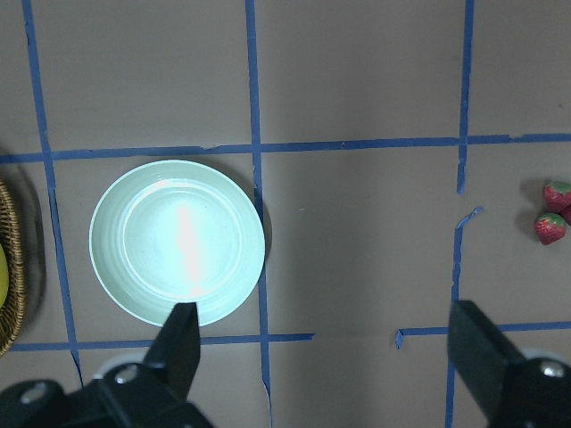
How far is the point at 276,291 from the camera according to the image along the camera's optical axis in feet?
1.64

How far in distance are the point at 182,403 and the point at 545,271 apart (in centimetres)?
53.7

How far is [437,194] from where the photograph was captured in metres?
0.48

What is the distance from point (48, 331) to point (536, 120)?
622mm

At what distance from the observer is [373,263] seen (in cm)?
49.6

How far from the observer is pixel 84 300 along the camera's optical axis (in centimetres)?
49.7

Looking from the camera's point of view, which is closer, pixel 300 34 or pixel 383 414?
pixel 300 34

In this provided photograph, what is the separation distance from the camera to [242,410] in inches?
20.94

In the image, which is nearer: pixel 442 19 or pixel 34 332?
pixel 442 19

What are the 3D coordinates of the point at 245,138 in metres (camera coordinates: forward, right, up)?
(0.464, -0.052, 0.082)

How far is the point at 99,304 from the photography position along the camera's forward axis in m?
0.50

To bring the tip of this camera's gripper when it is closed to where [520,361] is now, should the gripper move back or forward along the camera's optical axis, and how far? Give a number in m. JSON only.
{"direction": "back", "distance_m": 0.049}

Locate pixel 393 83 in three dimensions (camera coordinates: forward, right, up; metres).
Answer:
(0.456, 0.110, 0.141)

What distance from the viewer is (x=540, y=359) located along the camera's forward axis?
0.351ft

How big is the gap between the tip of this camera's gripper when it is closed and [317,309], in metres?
0.36

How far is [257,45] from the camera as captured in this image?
44.5cm

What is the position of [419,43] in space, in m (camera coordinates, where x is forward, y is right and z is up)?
(0.448, 0.137, 0.182)

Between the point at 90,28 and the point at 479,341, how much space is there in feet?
1.55

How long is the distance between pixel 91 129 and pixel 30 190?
0.327 ft

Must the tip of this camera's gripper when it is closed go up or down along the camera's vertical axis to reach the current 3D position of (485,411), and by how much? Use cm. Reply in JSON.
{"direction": "down", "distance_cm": 1.8}

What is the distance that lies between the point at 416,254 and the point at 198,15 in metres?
0.36

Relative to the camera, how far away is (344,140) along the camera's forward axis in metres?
0.47

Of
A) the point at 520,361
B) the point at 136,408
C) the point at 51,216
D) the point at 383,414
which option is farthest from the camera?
the point at 383,414

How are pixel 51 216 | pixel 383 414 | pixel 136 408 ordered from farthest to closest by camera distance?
pixel 383 414, pixel 51 216, pixel 136 408

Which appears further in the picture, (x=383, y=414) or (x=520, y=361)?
(x=383, y=414)

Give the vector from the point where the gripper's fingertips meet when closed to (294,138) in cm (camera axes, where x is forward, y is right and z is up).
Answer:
(30.6, -0.9, 12.1)

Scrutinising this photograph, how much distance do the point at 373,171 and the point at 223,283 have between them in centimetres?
21.5
